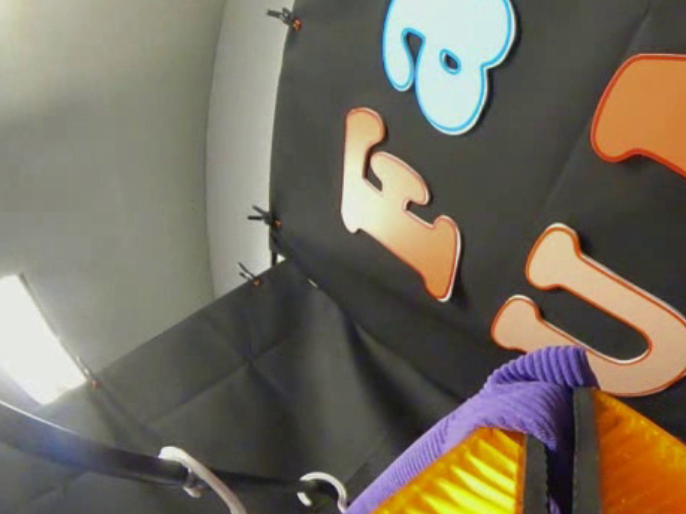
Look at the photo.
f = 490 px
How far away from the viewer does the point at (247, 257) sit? 132.5 centimeters
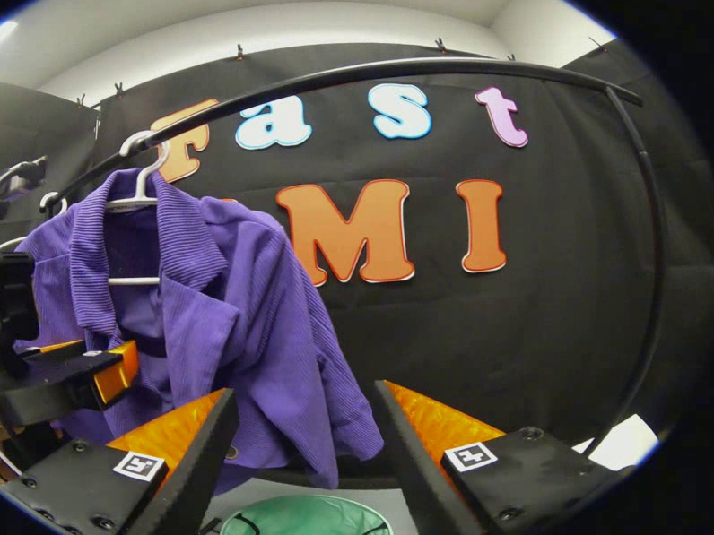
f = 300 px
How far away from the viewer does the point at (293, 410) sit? 29.2 centimeters
